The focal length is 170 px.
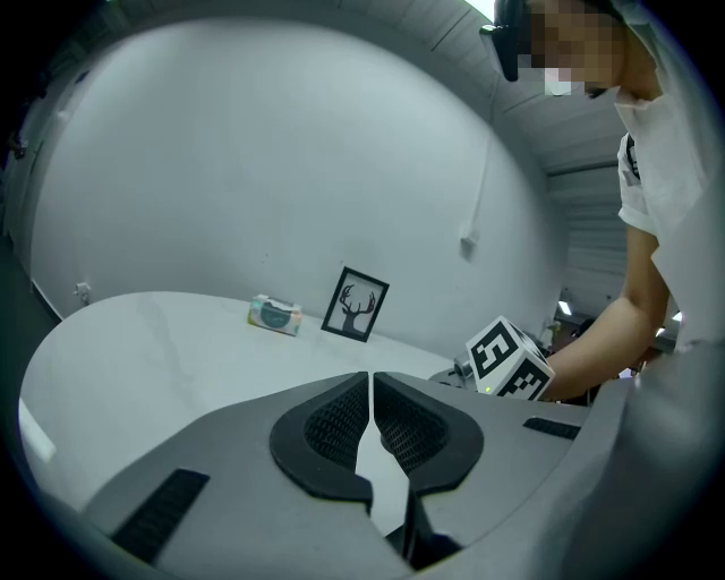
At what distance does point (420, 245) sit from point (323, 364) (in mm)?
593

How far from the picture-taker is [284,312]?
0.36 m

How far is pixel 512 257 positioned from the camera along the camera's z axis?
0.96 meters

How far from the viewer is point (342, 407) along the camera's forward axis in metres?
0.07

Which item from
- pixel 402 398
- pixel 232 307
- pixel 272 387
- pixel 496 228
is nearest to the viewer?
pixel 402 398

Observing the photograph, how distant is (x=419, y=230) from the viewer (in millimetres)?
683

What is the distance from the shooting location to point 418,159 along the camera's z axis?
2.076ft

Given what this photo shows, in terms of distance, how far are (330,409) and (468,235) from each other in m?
0.91

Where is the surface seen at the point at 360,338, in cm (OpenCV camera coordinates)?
(-1.6, 15.9, 52.9)

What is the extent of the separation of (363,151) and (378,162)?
7.6cm

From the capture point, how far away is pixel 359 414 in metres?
0.09

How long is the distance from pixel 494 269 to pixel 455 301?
1.251 feet

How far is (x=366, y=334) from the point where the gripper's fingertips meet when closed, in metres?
0.43

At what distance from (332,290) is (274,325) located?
0.27 m

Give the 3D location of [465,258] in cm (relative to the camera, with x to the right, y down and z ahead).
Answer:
(50.3, -14.9, 79.2)

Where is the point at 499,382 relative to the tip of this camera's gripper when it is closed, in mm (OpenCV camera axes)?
(110, 30, 8)

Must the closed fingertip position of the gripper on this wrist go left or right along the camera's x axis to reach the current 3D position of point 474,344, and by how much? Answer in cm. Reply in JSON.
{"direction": "right", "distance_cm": 12.4}

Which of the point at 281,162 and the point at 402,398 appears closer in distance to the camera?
the point at 402,398

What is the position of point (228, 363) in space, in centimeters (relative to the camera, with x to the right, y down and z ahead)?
(-20.9, 11.4, 20.7)

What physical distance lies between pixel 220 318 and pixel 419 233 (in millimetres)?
726

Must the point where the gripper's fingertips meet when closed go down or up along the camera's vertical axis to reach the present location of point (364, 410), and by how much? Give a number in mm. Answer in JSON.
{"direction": "down", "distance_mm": 22}

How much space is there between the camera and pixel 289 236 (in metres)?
0.53

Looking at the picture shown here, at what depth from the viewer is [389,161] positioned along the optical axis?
59.5cm

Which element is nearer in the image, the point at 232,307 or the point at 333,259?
the point at 232,307

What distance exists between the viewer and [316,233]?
22.06 inches

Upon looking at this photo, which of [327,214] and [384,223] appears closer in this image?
[327,214]

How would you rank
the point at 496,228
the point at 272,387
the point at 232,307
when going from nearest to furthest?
the point at 272,387 < the point at 232,307 < the point at 496,228
